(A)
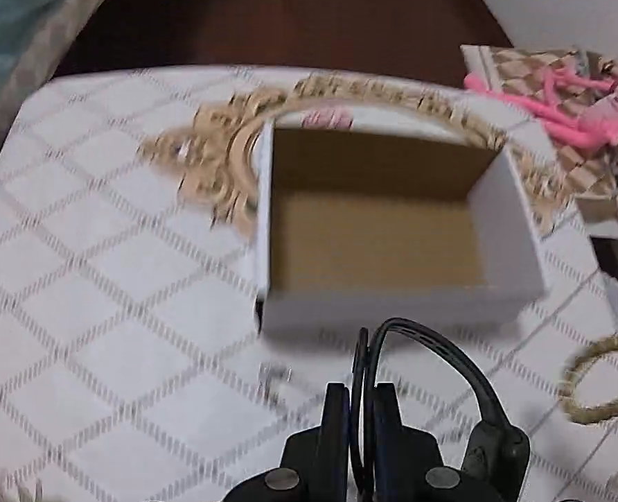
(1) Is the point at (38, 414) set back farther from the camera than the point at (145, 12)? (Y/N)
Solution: N.
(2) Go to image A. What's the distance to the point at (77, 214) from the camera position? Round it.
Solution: Roughly 12 inches.
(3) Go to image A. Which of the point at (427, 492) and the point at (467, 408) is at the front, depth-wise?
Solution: The point at (427, 492).
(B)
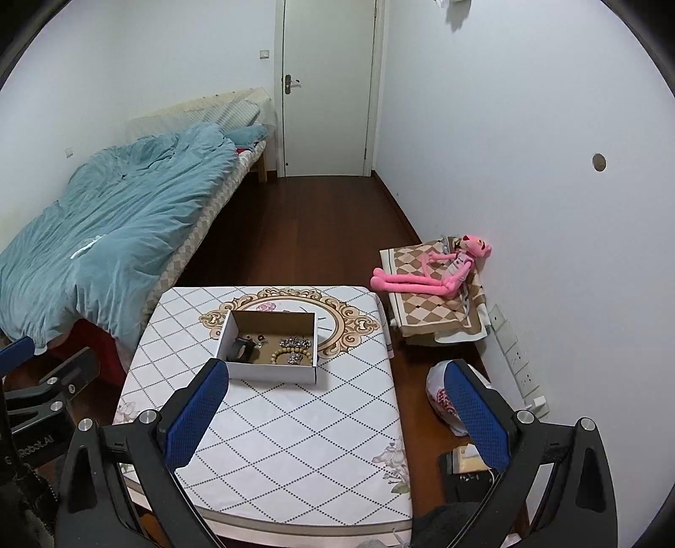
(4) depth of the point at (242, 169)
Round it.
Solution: Roughly 55 inches.
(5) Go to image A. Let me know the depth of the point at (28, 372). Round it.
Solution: Roughly 9 inches.
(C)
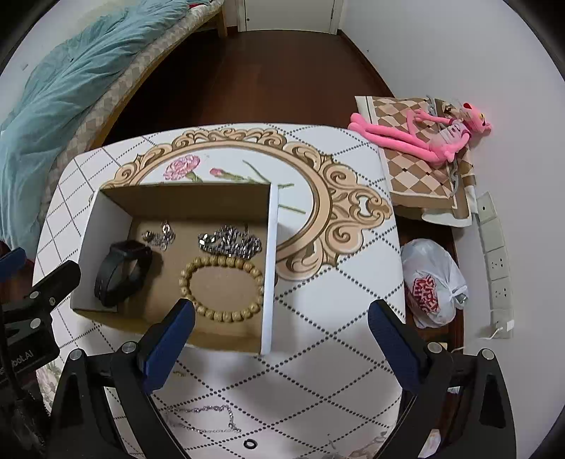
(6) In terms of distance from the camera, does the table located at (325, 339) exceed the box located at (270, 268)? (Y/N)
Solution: Y.
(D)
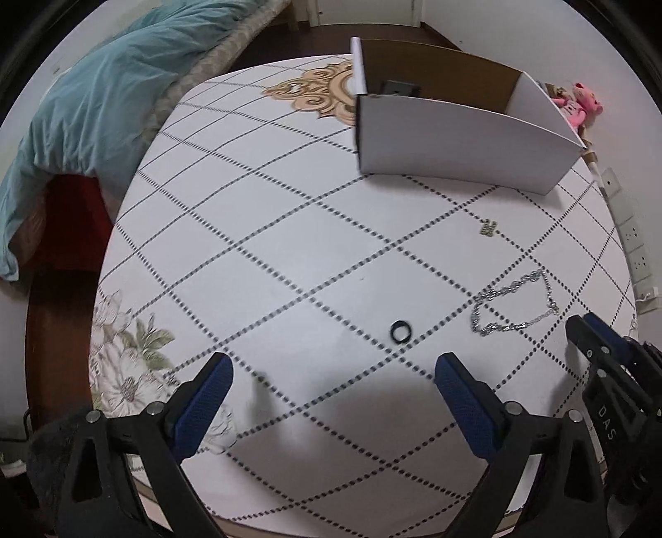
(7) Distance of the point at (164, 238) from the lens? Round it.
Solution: Roughly 7 inches.
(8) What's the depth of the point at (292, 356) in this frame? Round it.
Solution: Roughly 6 inches.
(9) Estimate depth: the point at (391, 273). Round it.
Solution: Roughly 6 inches.
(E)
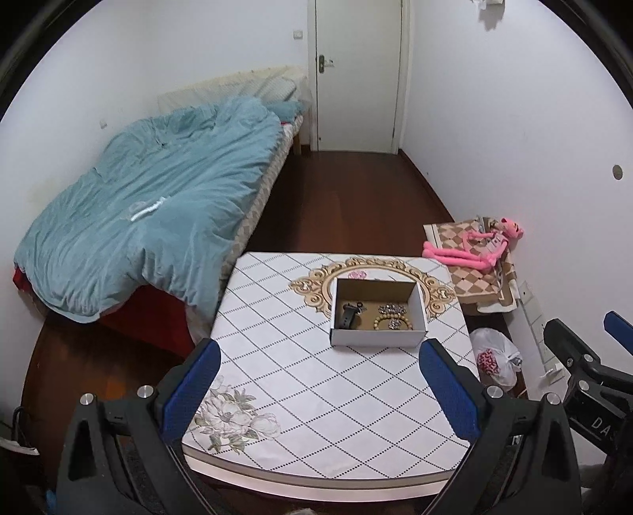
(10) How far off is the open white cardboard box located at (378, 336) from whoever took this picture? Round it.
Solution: Roughly 17 inches.
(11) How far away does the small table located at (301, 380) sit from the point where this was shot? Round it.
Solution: Roughly 16 inches.
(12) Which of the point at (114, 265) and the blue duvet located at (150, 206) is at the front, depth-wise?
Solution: The point at (114, 265).
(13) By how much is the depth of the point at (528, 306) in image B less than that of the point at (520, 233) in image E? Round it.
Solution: 4 inches.
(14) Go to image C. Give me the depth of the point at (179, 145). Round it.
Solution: Roughly 10 inches.
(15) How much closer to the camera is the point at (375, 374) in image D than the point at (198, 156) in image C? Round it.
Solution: 4 inches.
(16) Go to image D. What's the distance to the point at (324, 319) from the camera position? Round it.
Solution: Roughly 6 inches.
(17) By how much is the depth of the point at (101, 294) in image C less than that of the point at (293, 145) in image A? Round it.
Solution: 6 inches.
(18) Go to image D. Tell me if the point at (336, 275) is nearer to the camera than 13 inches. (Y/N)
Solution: Y.
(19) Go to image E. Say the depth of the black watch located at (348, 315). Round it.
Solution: Roughly 18 inches.
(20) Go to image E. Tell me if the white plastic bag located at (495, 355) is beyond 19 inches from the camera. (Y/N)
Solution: Y.
